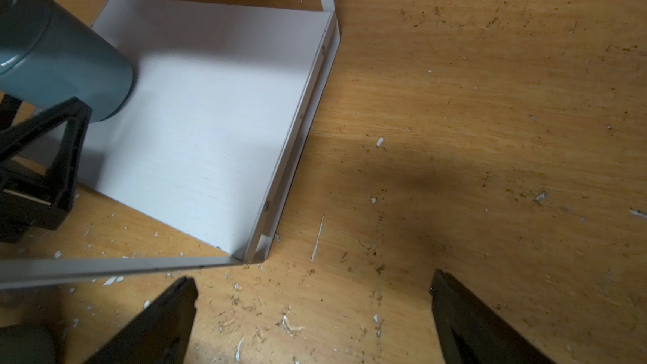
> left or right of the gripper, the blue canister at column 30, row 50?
left
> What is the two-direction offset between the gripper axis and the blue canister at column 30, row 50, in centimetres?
18.5 centimetres left; 6.6 centimetres up
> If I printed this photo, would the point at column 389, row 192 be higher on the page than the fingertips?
yes
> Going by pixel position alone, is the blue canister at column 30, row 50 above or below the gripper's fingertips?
above
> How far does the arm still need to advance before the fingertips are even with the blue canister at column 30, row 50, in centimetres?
11.0 centimetres
